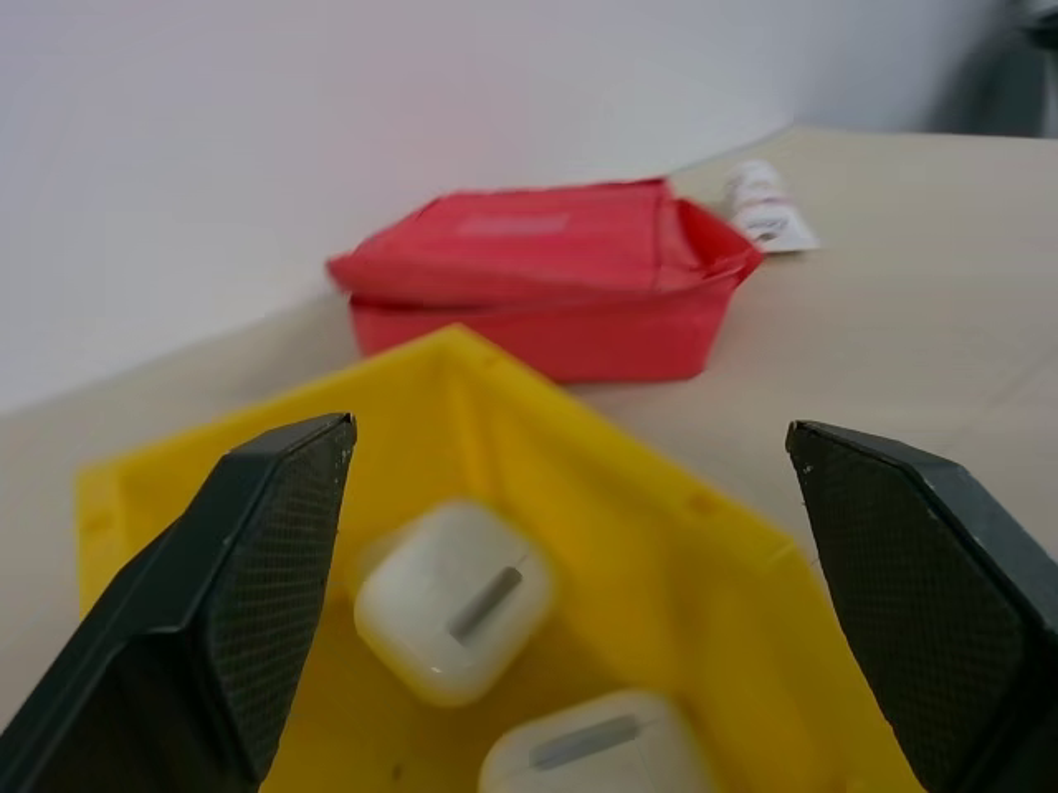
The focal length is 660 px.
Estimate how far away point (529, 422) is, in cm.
19.0
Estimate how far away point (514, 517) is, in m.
0.220
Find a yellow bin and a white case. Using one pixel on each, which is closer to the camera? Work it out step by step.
Yellow bin: at (450, 413), depth ≈ 22.9 cm
White case: at (625, 742), depth ≈ 14.9 cm
Compare the depths: 14.9 < 22.9
Closer: white case
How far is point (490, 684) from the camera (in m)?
0.178
